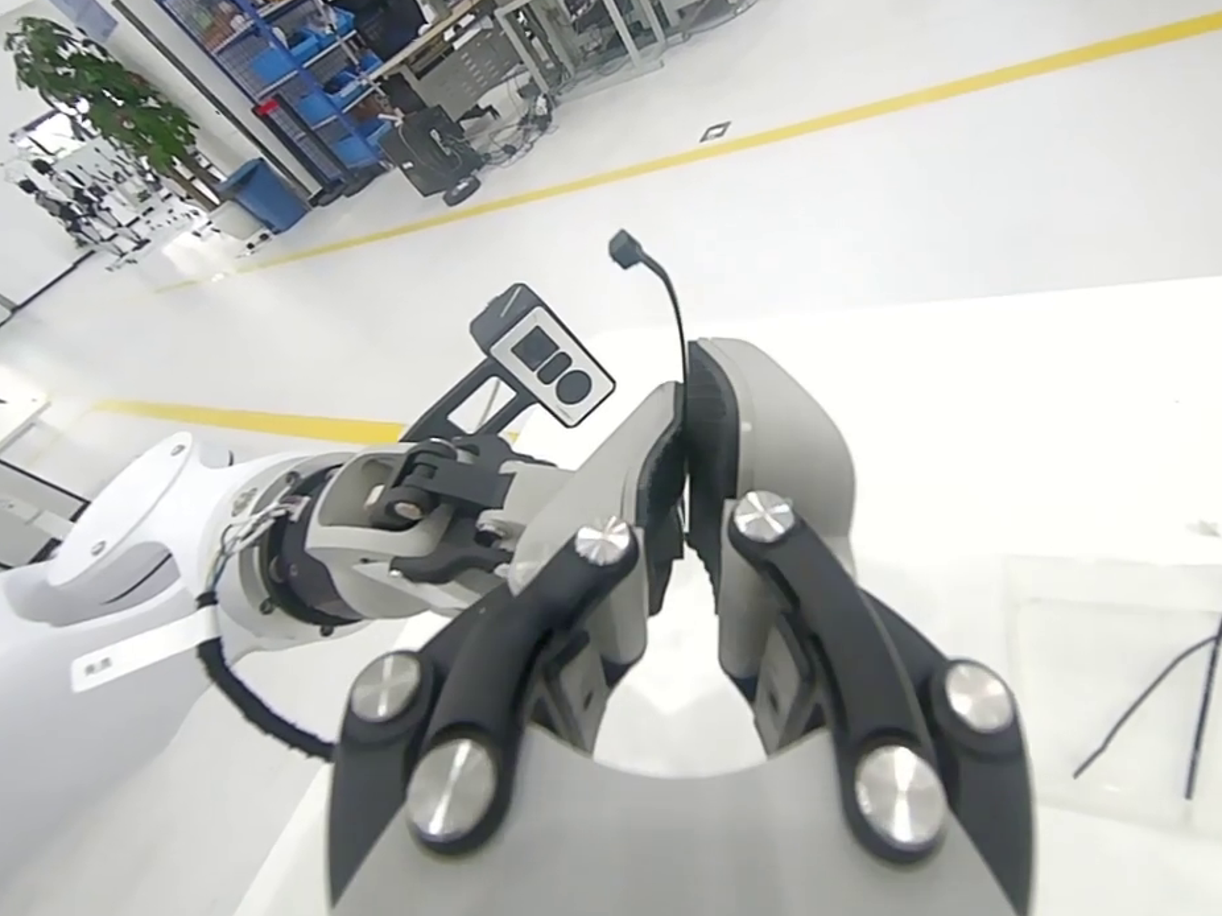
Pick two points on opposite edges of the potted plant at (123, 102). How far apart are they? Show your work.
True span ≈ 52.9 cm
Opposite edges: (100, 135), (142, 78)
Span in the image = √((142 - 100)² + (135 - 78)²) = 71 px
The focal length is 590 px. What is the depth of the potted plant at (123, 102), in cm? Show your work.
Depth = focal length × true span / span in the image = 590 × 52.9 / 71 = 439.6 cm
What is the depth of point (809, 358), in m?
0.495
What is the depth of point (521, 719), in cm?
6.5
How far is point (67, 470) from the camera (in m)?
3.235
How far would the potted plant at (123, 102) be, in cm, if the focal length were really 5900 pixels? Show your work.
Depth = focal length × true span / span in the image = 5900 × 52.9 / 71 = 4395.9 cm
